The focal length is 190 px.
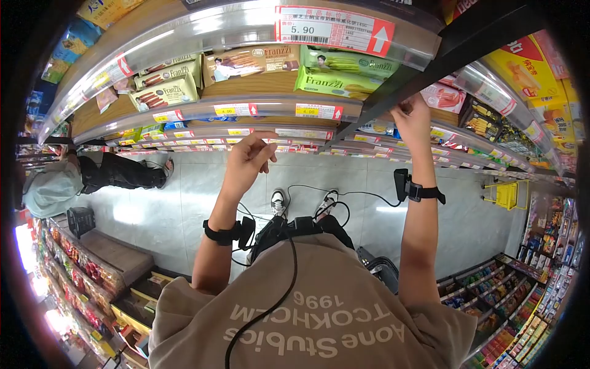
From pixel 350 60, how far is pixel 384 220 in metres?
1.480

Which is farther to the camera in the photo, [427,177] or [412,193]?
[412,193]

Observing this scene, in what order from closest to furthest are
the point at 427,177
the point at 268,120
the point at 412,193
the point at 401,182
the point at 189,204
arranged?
the point at 427,177
the point at 412,193
the point at 401,182
the point at 268,120
the point at 189,204

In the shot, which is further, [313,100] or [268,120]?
[268,120]

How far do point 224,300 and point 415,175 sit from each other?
0.411 meters

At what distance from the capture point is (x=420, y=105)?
0.869 feet

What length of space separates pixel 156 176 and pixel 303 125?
53.22 inches

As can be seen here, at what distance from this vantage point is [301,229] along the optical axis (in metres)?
0.515

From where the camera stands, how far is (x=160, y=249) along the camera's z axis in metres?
1.434

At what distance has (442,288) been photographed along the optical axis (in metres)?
1.345

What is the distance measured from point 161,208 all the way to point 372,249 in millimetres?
1962

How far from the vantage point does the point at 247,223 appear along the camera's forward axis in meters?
0.396

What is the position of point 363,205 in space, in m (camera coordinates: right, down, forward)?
(0.484, 0.141, 1.444)

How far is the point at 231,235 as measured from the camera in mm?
380

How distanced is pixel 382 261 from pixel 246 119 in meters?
1.107

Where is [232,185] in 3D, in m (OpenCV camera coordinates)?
(-0.127, -0.005, 0.325)

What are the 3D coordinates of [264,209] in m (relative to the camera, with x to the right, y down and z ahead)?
(-0.290, 0.167, 1.428)

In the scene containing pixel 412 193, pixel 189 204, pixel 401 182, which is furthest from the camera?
pixel 189 204

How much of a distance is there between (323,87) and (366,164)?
1214 millimetres

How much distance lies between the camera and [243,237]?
39.8 centimetres

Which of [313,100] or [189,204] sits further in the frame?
[189,204]

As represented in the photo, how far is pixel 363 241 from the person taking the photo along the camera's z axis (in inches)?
59.15

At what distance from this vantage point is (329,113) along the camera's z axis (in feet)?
1.177
